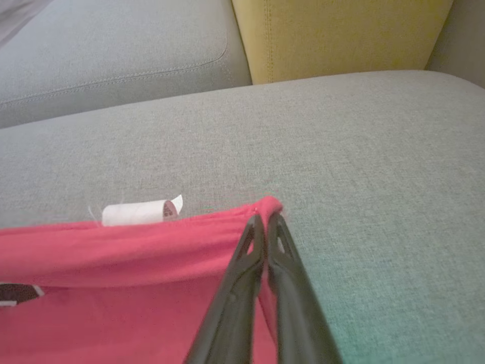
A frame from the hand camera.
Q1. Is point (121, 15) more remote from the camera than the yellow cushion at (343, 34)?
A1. yes

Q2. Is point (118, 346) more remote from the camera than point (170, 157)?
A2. no

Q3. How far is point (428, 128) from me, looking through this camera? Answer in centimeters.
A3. 22.4 centimetres

